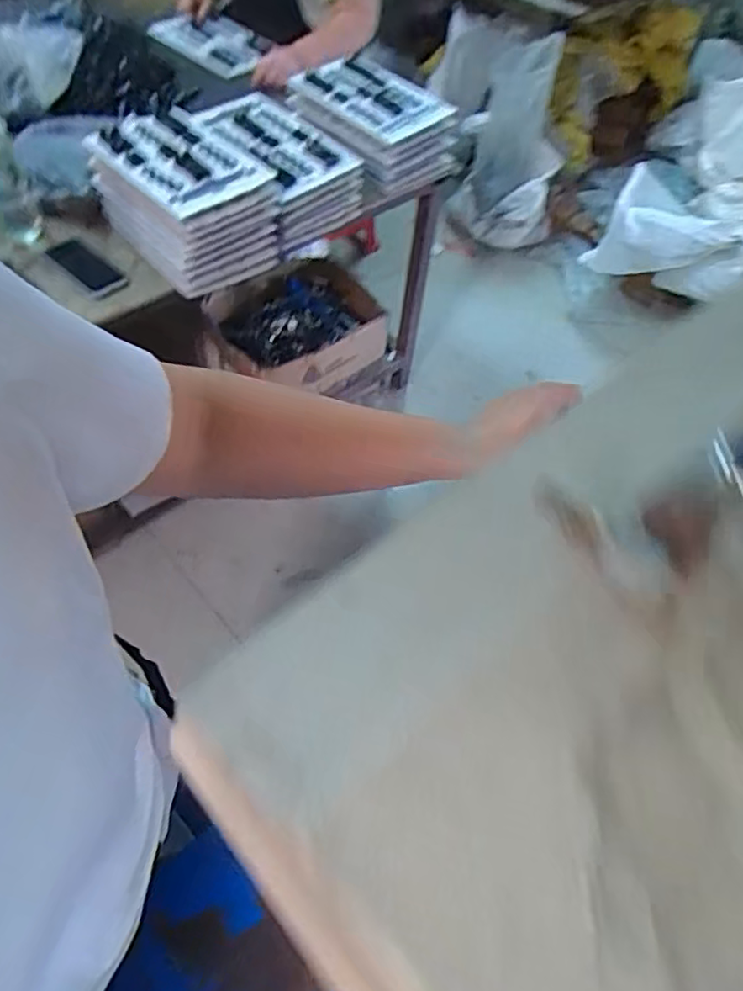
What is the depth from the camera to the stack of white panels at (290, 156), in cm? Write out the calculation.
Edges: (247, 95), (339, 229)
Real size across the view ≈ 32.6 cm
Apparent size = √((339 - 247)² + (229 - 95)²) = 163 px
Focal length ≈ 650 px
Distance from the camera = focal length × real size / apparent size = 650 × 32.6 / 163 = 130.0 cm
